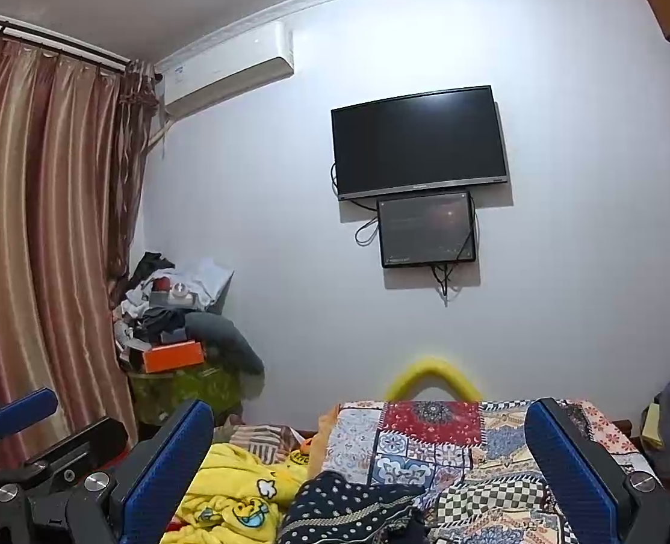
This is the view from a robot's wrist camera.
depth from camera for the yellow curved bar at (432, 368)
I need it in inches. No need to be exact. The depth is 60 in.
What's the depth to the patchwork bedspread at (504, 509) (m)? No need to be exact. Looks like 0.48 m.
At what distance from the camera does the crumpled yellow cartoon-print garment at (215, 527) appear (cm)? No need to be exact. Estimated at 50 cm.
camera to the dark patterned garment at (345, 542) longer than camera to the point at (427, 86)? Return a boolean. false
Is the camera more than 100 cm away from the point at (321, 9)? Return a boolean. true
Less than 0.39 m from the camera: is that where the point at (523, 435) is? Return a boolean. false
